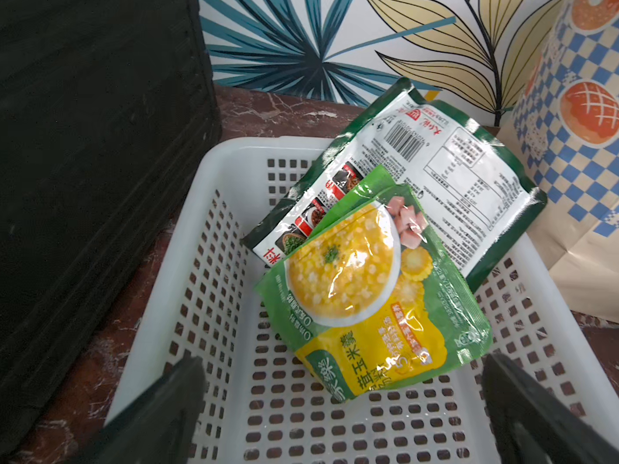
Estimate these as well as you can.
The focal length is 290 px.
Side to side, the width of the green packet located at [370, 304] is about 0.142 meters.
The estimated depth of the green packet located at [370, 304] from the camera is 0.217 meters.
The segment joining the white perforated basket located at [271, 417] and the green packet located at [370, 304] has a length of 0.113 meters.
